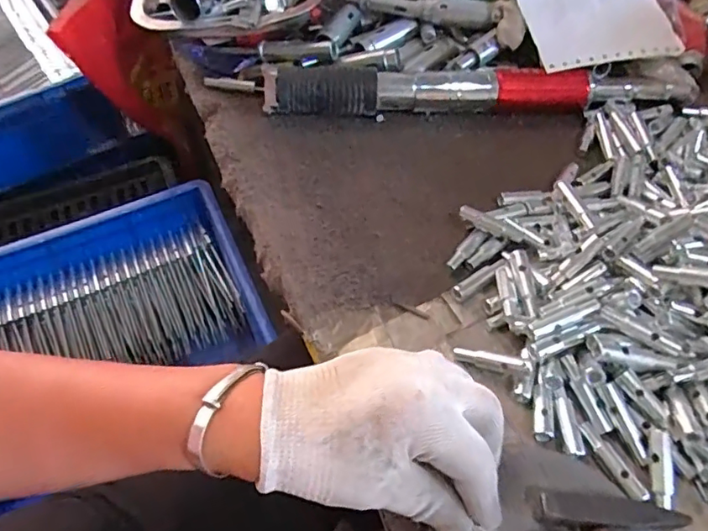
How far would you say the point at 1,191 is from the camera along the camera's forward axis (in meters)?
0.863

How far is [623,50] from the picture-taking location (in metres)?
0.515

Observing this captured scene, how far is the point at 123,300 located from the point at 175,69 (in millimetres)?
290

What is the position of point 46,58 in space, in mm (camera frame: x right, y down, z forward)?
(-521, -351, 926)

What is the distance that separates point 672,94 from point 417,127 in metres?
0.247

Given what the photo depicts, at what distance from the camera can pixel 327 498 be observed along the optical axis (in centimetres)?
26.4

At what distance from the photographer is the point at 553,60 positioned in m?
0.515

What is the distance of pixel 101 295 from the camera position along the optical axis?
26.73 inches

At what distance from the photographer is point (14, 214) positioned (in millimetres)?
899

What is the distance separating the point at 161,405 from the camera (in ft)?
0.876

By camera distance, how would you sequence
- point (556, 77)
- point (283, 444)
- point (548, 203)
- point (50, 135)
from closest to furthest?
point (283, 444)
point (548, 203)
point (556, 77)
point (50, 135)

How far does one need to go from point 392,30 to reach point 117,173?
1.862 ft

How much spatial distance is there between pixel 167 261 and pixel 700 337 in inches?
22.65

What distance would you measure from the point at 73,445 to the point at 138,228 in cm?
44.2

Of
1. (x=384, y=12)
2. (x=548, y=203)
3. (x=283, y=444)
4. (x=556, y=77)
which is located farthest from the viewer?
(x=384, y=12)

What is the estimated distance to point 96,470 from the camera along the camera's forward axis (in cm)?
28.7

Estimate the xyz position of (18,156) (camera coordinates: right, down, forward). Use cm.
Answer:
(-51.5, -16.7, 84.1)

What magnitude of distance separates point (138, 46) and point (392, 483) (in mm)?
508

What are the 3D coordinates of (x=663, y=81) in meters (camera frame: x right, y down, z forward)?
(0.295, -0.176, 0.522)

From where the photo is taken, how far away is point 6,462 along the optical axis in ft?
0.923

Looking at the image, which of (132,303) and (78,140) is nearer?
(132,303)

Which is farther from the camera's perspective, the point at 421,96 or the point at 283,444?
the point at 421,96

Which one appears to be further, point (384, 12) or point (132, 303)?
point (132, 303)
